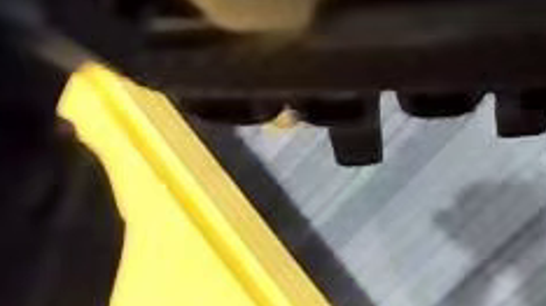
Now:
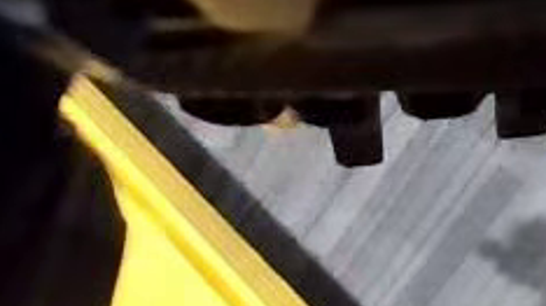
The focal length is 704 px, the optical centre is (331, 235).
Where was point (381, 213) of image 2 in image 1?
hidden
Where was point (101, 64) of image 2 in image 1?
on the gripper
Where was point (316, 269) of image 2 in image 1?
[262, 171]
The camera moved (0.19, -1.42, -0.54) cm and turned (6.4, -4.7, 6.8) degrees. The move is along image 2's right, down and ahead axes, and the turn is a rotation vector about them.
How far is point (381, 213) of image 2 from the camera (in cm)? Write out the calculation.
In image 1: hidden, so can't triangulate
Depth by eye ≈ 68.4 cm
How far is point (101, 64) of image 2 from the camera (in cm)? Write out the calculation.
In image 1: it moves with the camera, so can't triangulate
Depth by eye ≈ 6.1 cm
